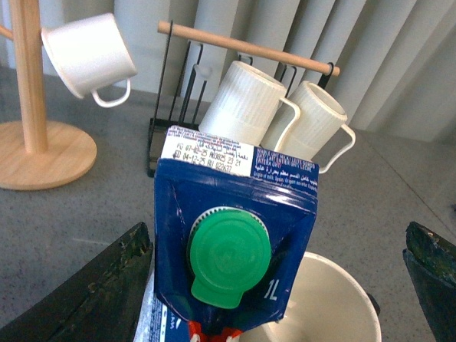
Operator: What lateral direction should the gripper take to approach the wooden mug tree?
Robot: Left.
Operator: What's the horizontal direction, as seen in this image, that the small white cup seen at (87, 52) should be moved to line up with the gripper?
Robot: Right.
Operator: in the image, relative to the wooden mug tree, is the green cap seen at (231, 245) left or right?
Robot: Right.
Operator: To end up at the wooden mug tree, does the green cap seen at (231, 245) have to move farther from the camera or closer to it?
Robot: Farther.
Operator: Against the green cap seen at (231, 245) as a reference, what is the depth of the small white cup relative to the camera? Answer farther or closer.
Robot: Farther.
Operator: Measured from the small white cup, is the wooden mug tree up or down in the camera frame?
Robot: Down.
